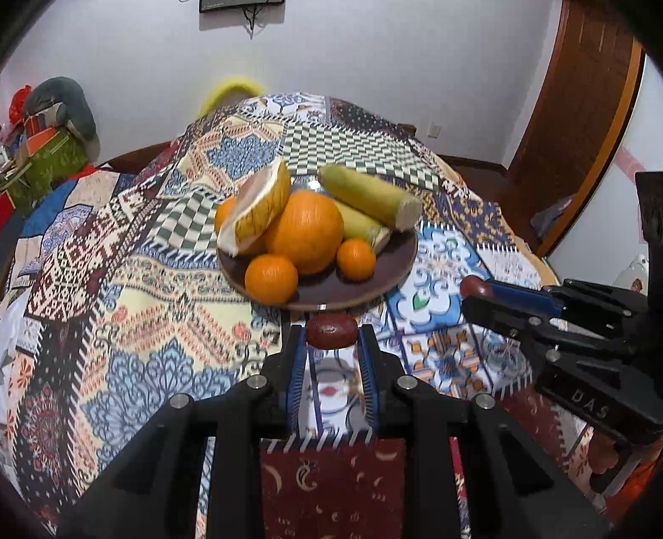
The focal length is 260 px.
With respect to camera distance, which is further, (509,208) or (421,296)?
(509,208)

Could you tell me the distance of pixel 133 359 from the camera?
0.140 metres

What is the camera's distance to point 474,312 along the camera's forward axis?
131 millimetres

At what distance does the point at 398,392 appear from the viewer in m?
0.074

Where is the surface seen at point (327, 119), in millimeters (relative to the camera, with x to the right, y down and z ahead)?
(-9, -314, 480)

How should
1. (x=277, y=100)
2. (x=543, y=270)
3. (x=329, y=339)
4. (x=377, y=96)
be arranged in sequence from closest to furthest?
(x=329, y=339) → (x=543, y=270) → (x=277, y=100) → (x=377, y=96)

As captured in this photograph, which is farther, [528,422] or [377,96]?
[377,96]

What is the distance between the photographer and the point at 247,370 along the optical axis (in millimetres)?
164

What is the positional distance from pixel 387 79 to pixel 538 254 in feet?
4.160

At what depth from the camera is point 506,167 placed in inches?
69.42

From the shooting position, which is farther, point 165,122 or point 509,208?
point 509,208

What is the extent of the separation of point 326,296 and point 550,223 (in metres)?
1.749

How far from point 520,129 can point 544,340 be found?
232.2cm

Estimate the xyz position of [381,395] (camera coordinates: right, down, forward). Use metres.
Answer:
(0.016, 0.040, 0.075)

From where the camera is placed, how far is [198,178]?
1.030 ft

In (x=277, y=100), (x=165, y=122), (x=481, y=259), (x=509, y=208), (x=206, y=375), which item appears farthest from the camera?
(x=509, y=208)

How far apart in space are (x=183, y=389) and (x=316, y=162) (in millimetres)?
347

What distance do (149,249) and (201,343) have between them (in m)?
0.108

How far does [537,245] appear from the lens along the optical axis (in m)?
1.262

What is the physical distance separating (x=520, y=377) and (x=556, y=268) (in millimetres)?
1291

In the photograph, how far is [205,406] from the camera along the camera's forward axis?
64 mm

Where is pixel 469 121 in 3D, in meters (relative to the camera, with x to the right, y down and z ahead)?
(0.991, -1.059, 1.446)

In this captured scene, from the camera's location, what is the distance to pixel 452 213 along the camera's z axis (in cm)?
32.3
